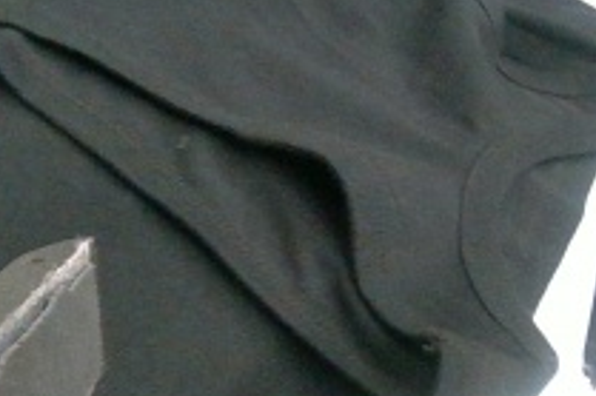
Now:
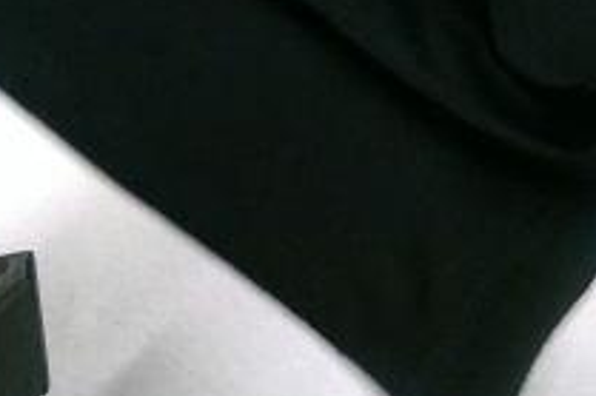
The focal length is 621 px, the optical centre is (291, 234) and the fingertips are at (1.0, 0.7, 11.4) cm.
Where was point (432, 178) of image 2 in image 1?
out of view
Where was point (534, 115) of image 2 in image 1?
[385, 352]
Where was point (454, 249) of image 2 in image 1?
out of view
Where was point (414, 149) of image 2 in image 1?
[282, 377]
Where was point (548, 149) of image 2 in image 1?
[392, 393]
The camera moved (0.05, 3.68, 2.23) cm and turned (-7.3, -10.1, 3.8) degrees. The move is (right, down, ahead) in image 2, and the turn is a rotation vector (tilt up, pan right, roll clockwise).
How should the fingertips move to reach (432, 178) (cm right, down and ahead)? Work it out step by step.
Match in image 1: out of view, so can't triangulate
Depth ≈ 14.5 cm
Right of the camera = (x - centre x) × depth / focal length = (432 - 291) × 14.5 / 621 = 3.3 cm
Down from the camera = (y - centre y) × depth / focal length = (178 - 234) × 14.5 / 621 = -1.3 cm
Offset = (right, down, depth) - fingertips = (3.3, -1.3, 14.5) - (1.0, 0.7, 11.4) = (2.3, -2.0, 3.1) cm
Would closing now pinch that exact spot? no
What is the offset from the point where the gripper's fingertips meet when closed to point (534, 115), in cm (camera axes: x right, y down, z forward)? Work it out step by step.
Match in image 1: (385, 352)
Lens distortion: small
Corrected for the turn = (385, 352) rotated by (7.3, 10.1, -3.8) degrees = (504, 264)
Shift in y = 264 - 115 = 149 px
Pixels from centre = 264 - 234 = 30 px
Depth = (focal length × move down - pixels from centre × move ahead) / shift = (621 × 3.68 - 30 × 2.23) / 149 = (2285.28 - 66.9) / 149 = 2218.38 / 149 = 14.9 cm
Right of the camera = (x - centre x) × depth / focal length = (534 - 291) × 14.9 / 621 = 5.8 cm
Down from the camera = (y - centre y) × depth / focal length = (115 - 234) × 14.9 / 621 = -2.9 cm
Offset = (right, down, depth) - fingertips = (5.8, -2.9, 14.9) - (1.0, 0.7, 11.4) = (4.8, -3.6, 3.5) cm
Would closing now pinch that exact spot? no
